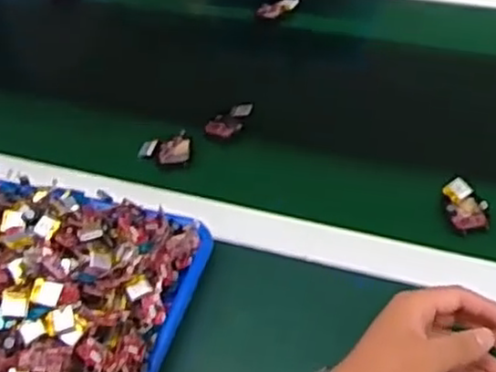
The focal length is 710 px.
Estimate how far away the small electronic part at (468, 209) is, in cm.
66.3
